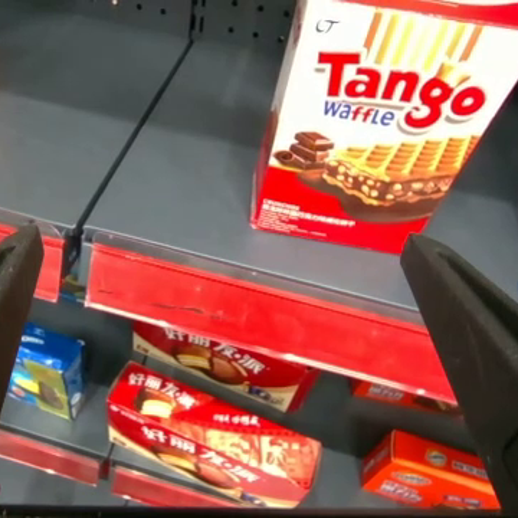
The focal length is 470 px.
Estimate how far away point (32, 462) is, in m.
0.616
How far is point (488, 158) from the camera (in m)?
0.380
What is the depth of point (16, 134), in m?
0.350
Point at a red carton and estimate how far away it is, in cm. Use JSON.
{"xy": [243, 455], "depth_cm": 50.4}
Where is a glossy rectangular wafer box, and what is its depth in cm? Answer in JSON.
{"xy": [403, 66], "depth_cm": 21.4}
